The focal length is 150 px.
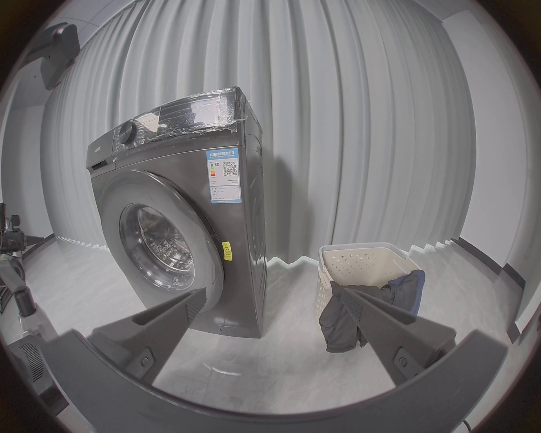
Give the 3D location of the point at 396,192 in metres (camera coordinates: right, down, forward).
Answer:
(0.878, -0.166, 0.827)

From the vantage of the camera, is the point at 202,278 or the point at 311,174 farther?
the point at 311,174

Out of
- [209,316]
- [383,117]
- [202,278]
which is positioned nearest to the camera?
[202,278]

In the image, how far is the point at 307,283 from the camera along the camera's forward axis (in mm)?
828

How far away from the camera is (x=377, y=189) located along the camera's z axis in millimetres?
815

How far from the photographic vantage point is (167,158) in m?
0.268

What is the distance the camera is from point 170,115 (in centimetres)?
23.5

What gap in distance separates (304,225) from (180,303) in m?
0.912

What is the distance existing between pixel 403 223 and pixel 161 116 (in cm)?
152.3

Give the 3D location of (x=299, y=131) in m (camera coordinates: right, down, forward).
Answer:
(0.149, -0.448, 0.703)

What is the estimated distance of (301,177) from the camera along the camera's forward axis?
2.671ft

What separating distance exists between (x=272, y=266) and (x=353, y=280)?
537mm

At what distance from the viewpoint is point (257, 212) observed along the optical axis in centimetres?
47.2

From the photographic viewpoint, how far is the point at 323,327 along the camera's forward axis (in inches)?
16.22

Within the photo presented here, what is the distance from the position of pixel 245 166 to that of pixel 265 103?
0.639m

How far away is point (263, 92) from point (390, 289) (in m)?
1.029

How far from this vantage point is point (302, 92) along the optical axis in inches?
25.39

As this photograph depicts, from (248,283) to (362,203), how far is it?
854mm

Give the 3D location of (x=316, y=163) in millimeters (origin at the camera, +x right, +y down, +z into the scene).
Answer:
(270, -310, 815)

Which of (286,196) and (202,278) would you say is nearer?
(202,278)

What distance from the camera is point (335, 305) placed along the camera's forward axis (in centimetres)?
36.2

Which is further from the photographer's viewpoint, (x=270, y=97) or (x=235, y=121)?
(x=270, y=97)

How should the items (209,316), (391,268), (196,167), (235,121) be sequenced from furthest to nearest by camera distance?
1. (391,268)
2. (209,316)
3. (196,167)
4. (235,121)
